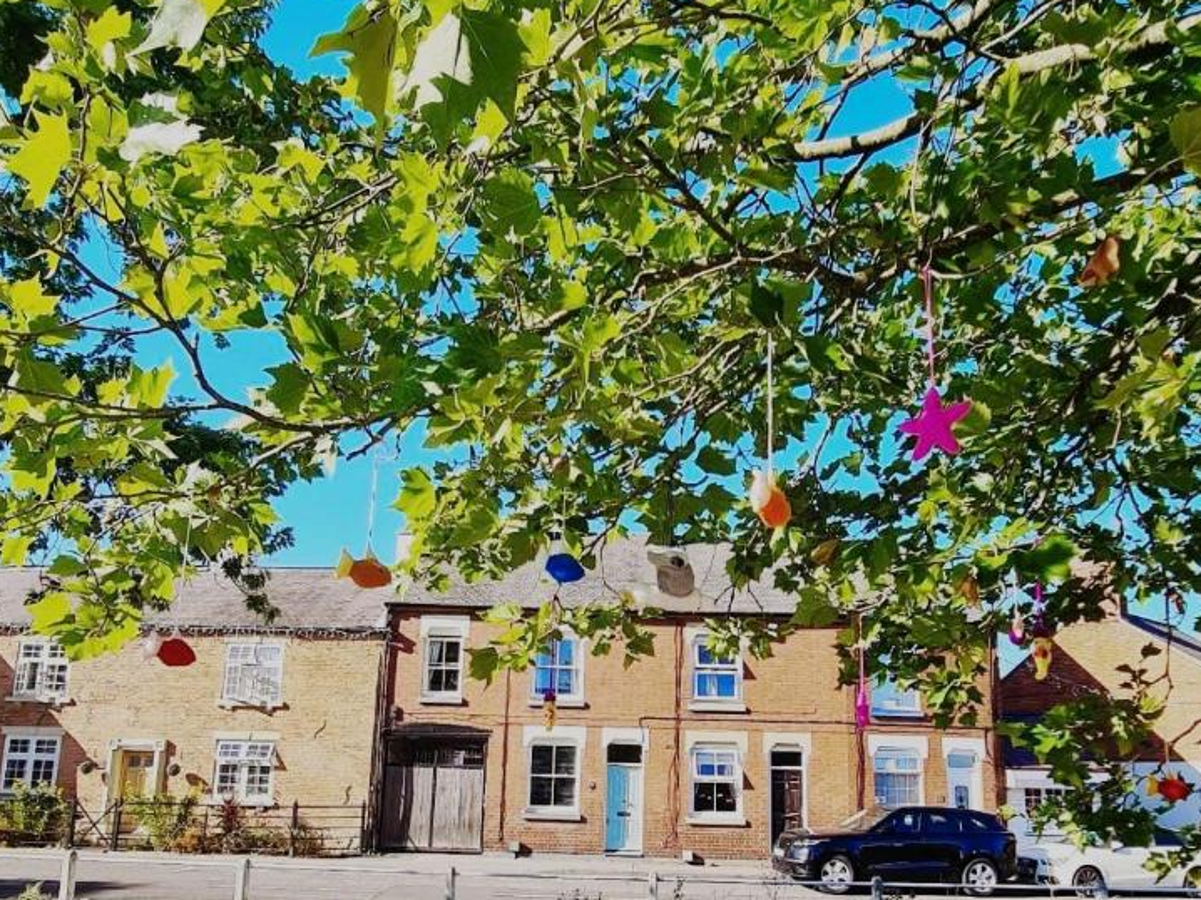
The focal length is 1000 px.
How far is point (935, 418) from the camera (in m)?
2.248
